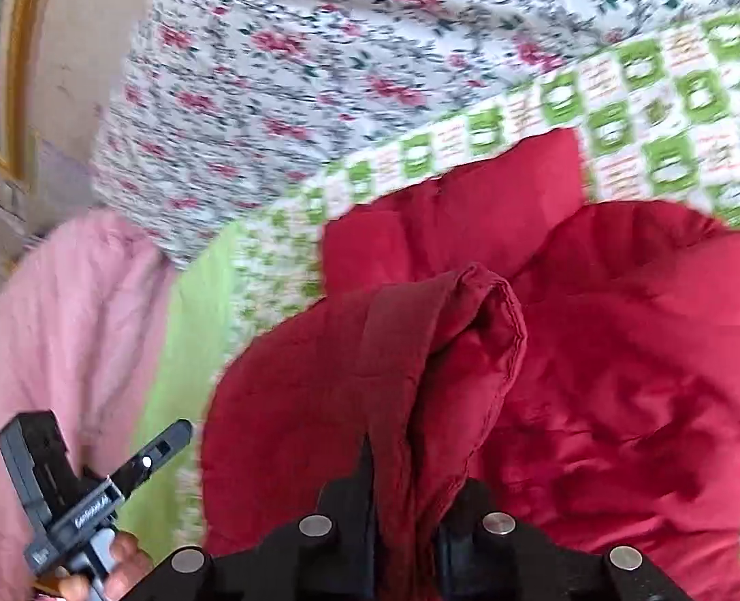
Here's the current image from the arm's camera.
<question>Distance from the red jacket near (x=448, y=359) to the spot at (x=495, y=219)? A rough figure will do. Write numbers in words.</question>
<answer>Twenty centimetres.</answer>
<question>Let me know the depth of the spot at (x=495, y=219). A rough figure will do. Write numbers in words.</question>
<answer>Twenty-seven centimetres.</answer>
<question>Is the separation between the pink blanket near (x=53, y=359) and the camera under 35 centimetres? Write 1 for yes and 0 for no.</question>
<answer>0</answer>
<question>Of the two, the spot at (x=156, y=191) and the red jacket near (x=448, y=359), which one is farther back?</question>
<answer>The spot at (x=156, y=191).</answer>
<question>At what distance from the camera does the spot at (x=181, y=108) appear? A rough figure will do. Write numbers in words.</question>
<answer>Forty-six centimetres.</answer>
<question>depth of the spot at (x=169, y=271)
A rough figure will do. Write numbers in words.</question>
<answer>Eighty-nine centimetres.</answer>
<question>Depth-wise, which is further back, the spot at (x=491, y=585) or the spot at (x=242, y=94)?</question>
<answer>The spot at (x=242, y=94).</answer>
